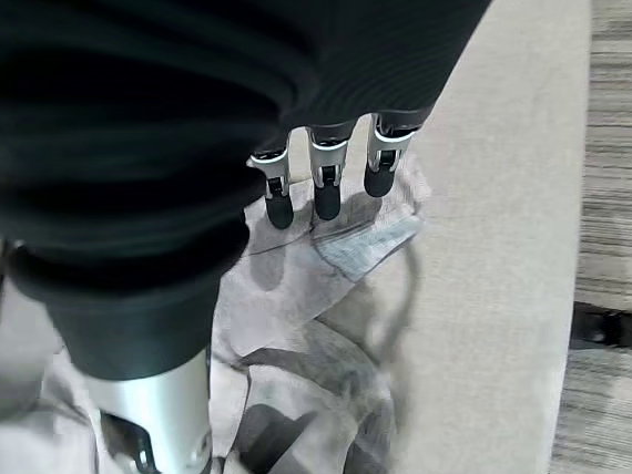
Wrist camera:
As far as I can tell, pixel (79, 356) is 59 mm from the camera.
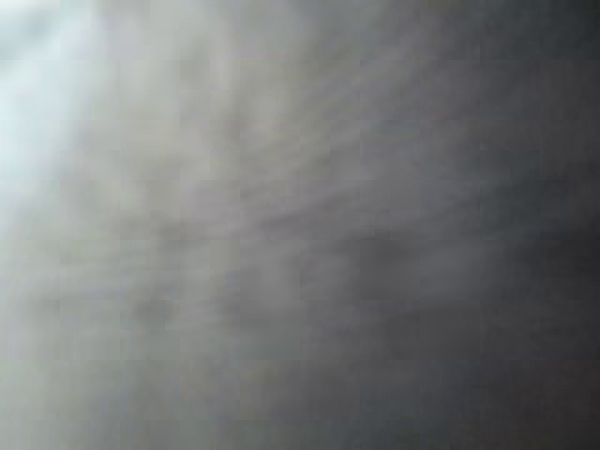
As far as I can tell, pixel (482, 210) is 76 mm from the camera.
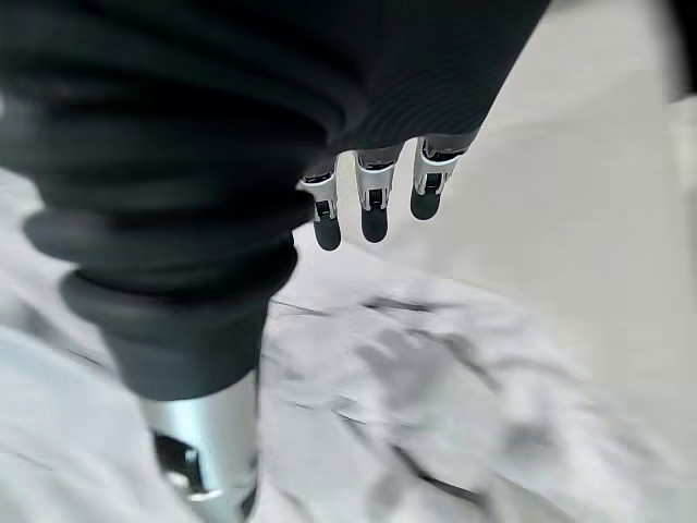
As far as I can tell, pixel (217, 458) is 70 mm from the camera.
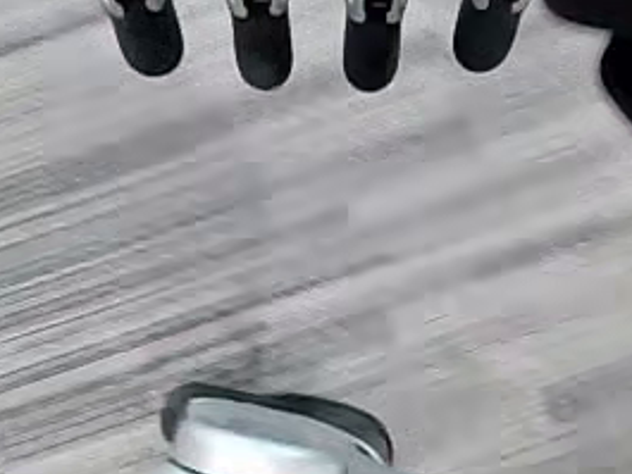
As far as I can tell, pixel (485, 358) is 594 mm from the camera.
